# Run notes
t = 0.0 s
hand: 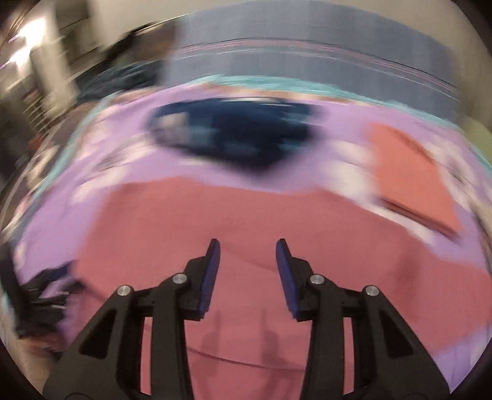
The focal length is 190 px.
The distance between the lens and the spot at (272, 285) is 16.8cm.
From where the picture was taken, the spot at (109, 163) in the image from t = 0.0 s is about 36.2cm away.
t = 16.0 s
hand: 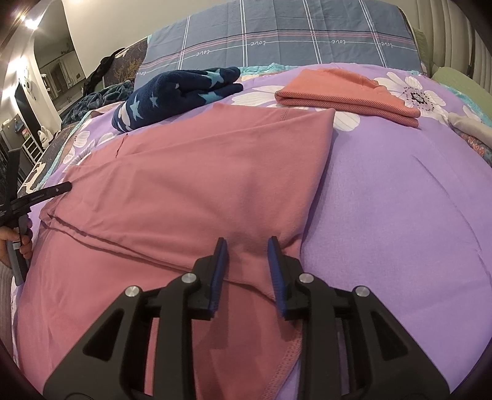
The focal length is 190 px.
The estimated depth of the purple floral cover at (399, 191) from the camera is 9.7cm.
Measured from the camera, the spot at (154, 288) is 9.9cm away.
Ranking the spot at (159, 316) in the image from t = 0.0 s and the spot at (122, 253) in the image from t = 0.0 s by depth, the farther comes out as the spot at (122, 253) in the image from t = 0.0 s.
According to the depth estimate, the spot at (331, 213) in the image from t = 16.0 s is 10.5cm from the camera.
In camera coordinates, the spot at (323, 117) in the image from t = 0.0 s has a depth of 38.4cm.
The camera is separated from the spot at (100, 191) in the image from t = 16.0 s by 18.6cm.
